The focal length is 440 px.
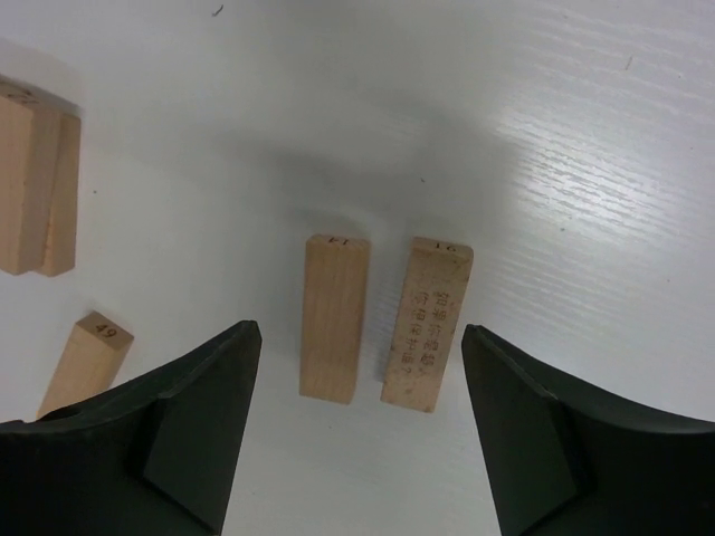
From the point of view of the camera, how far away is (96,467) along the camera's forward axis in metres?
0.060

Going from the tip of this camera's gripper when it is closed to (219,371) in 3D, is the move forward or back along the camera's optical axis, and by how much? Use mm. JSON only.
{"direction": "back", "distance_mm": 39}

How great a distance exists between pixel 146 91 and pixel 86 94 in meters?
0.029

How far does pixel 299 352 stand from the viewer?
0.212 meters

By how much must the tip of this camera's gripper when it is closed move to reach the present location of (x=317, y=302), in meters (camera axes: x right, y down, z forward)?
(-0.018, -0.009, 0.038)

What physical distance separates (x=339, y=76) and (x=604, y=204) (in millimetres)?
113

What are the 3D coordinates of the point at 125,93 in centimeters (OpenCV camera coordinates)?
(-10.2, -7.7, 18.5)

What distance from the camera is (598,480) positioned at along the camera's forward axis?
0.065 m

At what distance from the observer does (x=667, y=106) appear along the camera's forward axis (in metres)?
0.152

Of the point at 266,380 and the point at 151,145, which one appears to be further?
the point at 266,380

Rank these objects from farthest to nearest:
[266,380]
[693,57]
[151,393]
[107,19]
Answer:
[266,380]
[107,19]
[693,57]
[151,393]

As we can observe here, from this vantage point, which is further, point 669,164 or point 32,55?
point 32,55

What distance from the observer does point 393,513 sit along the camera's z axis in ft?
0.776

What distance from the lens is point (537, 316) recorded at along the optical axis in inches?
7.32

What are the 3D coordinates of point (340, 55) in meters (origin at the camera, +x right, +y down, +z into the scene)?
(-0.010, -0.083, 0.165)

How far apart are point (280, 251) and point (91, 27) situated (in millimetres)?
119

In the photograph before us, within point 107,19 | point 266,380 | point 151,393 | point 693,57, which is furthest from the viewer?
point 266,380

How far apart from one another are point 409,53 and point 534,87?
0.047 m

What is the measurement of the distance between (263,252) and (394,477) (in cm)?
13.4

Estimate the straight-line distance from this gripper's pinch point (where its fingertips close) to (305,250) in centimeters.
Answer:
5.1

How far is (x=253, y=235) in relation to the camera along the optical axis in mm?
196

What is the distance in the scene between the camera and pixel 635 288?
0.175 metres

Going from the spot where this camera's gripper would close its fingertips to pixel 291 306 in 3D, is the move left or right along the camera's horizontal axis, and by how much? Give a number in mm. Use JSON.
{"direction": "left", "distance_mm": 32}

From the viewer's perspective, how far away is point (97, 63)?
182 mm

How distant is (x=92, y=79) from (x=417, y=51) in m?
0.138

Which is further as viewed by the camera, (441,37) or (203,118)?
(203,118)

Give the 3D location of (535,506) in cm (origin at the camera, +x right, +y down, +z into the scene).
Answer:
(3.4, 4.7, 8.8)
